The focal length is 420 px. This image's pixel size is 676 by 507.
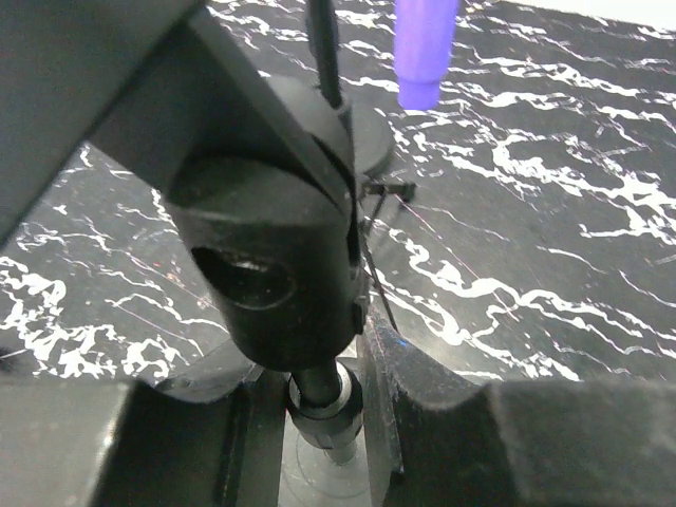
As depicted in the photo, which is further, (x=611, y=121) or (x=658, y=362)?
(x=611, y=121)

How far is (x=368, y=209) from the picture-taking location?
370mm

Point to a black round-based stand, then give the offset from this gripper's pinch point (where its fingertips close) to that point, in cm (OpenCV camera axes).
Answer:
(372, 139), offset (4.3, -13.4, 25.9)

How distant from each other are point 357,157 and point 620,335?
10.23 inches

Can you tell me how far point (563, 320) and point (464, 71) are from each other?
29.7cm

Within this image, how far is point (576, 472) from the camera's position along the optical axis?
0.098 feet

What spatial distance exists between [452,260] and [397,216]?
0.06 meters

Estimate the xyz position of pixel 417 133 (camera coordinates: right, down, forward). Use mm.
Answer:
(88, -124, 415)

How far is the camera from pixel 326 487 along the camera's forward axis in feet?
0.87

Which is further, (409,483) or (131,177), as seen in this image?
(131,177)

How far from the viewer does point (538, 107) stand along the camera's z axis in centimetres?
41.6

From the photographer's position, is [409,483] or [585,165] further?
[585,165]

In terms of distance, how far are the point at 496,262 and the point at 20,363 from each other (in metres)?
0.40

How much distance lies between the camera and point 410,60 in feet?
0.74

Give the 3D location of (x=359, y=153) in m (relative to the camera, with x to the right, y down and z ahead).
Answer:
(0.029, -0.100, 0.403)

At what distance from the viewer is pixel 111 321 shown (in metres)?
0.35

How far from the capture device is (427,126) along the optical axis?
16.51 inches

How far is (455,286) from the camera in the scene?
0.33 m
